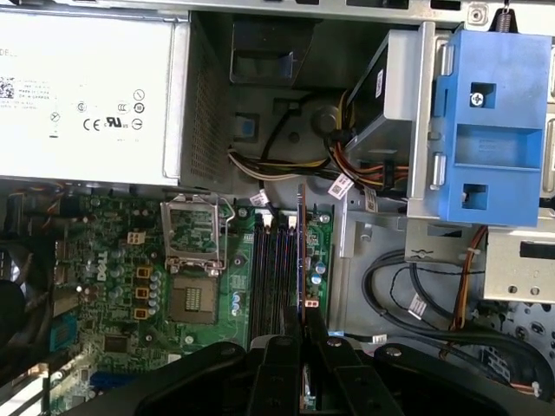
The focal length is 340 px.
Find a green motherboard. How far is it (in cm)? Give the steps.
Pixel: (147, 312)
Endpoints: (78, 304), (251, 318)
Size in pixels = √((251 − 78)² + (318 − 304)²) = 174 px
Physical size ≈ 15.7 cm
Distance = focal length × physical size / size in pixels = 340 × 15.7 / 174 = 30.7 cm
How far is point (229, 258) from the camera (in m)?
0.303
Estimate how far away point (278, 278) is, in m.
0.298
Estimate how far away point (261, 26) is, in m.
0.156
